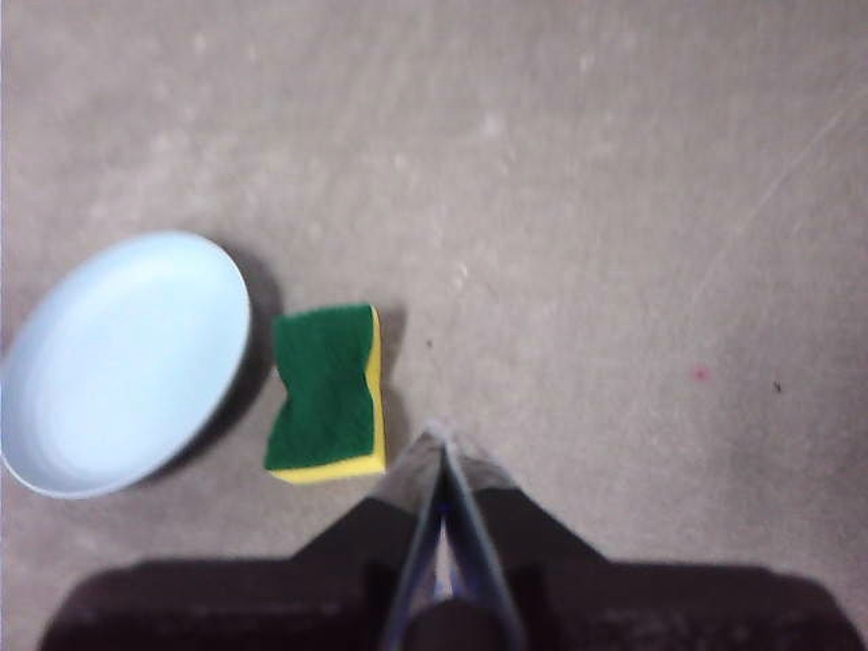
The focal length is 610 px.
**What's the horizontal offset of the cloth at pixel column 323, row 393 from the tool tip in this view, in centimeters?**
left by 7.0 centimeters

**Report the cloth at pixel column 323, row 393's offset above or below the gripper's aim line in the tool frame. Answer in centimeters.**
down by 9.4 centimeters

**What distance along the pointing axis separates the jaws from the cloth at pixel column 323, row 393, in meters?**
approximately 0.202 meters

